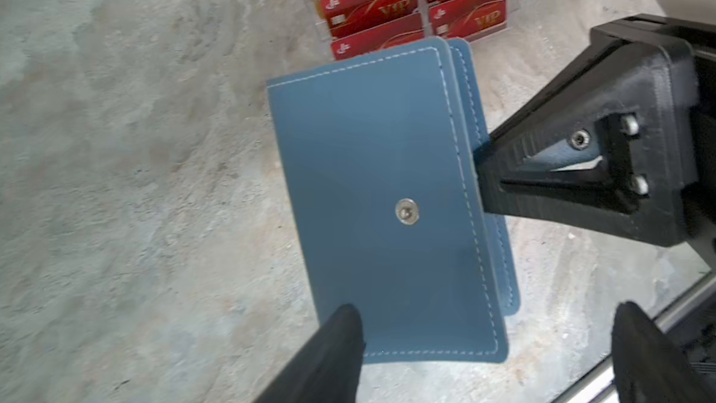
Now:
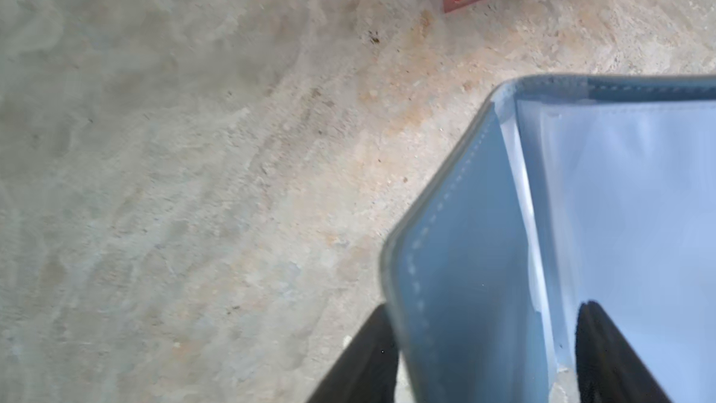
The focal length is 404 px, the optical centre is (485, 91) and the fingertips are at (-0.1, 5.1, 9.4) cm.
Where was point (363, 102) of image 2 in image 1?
[266, 173]
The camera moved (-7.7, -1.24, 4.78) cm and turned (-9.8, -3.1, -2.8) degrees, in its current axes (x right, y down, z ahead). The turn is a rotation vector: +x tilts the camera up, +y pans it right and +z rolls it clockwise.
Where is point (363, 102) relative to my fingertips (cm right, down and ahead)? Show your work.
Match in image 1: (266, 173)
Lens distortion: small
Corrected for the turn = (266, 173) rotated by (9.8, 3.1, 2.8) degrees = (295, 92)
Parallax in x = 295 - 363 = -68 px
Pixels from centre = 295 - 485 = -190 px
Depth = (focal length * move right - pixels from centre * move ahead) / parallax = (404 * (-7.7) - (-190) * 4.78) / (-68) = (-3110.8 - (-908.2)) / (-68) = -2202.6 / (-68) = 32.4 cm
Right of the camera = (x - centre x) * depth / focal length = (363 - 485) * 32.4 / 404 = -9.8 cm
Down from the camera = (y - centre y) * depth / focal length = (102 - 91) * 32.4 / 404 = 0.9 cm
Offset = (right, down, depth) - fingertips = (-9.8, 0.9, 32.4) - (-0.1, 5.1, 9.4) = (-9.7, -4.2, 23.0) cm
Between the fingers? no
